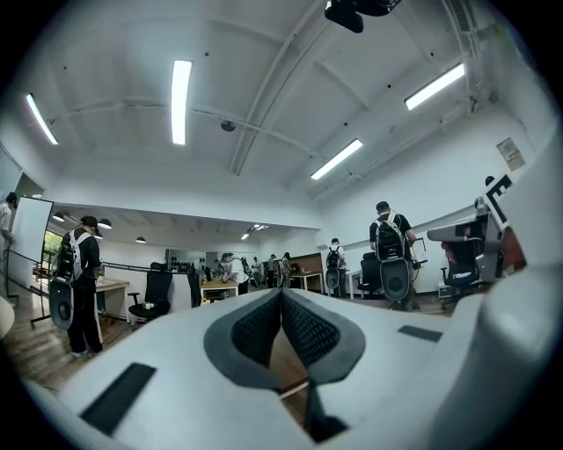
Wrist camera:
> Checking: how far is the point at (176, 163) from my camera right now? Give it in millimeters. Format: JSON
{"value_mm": 2459}
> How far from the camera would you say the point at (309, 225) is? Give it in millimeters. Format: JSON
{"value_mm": 3898}
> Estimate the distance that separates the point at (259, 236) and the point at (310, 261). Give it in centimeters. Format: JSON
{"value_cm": 282.6}
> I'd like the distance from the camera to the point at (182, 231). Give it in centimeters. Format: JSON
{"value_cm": 514.2}
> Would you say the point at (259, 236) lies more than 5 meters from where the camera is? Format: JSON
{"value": true}
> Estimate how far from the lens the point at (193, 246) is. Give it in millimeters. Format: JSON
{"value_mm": 5169}
